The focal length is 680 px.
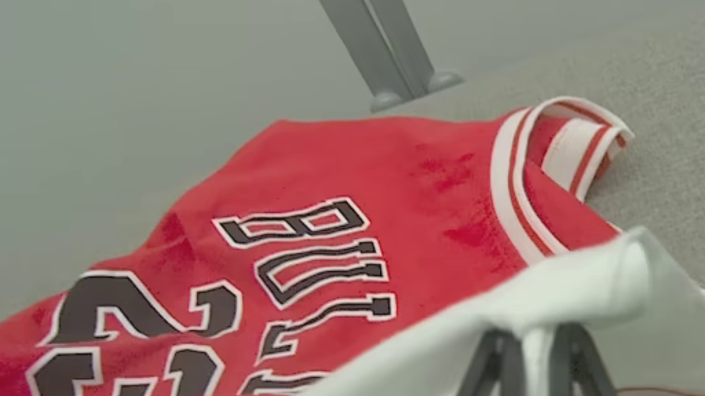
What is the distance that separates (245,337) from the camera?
29.9cm

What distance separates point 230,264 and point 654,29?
0.272 meters

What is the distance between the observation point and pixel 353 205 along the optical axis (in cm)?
32.6

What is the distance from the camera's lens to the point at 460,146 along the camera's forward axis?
0.303 meters

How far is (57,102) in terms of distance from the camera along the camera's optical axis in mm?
821

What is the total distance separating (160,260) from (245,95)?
458 mm

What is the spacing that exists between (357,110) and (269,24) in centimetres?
12.3

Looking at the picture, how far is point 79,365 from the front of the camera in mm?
320

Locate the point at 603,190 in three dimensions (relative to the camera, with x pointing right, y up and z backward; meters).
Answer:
(0.109, 0.004, -0.286)

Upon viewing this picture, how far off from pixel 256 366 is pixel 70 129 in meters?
0.635

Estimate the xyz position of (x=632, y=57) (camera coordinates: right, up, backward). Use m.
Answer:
(0.156, 0.081, -0.371)

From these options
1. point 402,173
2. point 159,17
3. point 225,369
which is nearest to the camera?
point 225,369

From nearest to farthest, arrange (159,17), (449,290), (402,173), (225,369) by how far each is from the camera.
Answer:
(449,290)
(225,369)
(402,173)
(159,17)

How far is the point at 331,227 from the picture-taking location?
0.322 m

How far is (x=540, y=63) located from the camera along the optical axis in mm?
412

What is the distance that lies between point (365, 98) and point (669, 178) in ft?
1.692

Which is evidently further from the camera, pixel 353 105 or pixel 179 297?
pixel 353 105

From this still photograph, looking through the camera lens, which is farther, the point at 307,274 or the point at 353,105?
the point at 353,105

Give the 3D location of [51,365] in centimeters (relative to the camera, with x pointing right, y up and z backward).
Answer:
(-12.9, -7.4, -32.4)

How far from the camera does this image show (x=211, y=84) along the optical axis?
783 millimetres

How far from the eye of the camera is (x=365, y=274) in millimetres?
293

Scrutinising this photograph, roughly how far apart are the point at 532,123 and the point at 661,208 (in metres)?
0.064

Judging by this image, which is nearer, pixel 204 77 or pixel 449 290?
pixel 449 290
